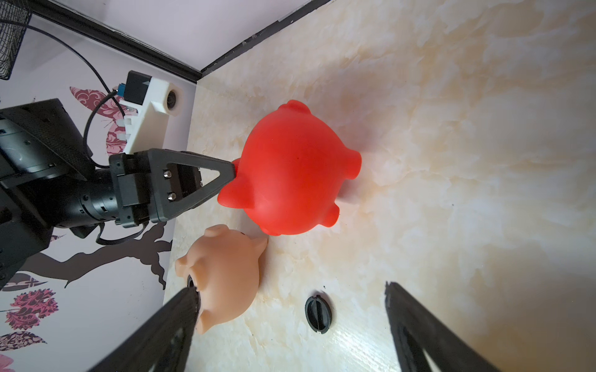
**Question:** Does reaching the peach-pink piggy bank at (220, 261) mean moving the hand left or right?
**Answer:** left

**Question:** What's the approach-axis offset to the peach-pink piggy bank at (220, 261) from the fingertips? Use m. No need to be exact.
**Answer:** around 0.13 metres

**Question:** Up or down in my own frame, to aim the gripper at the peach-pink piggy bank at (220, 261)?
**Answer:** down

